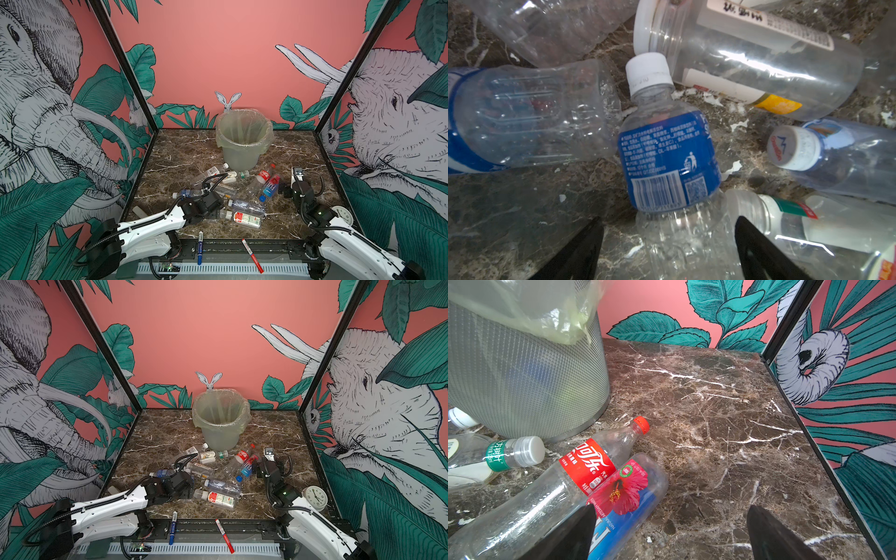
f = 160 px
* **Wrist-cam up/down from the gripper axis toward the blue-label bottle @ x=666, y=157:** up
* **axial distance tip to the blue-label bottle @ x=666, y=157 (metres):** 0.007
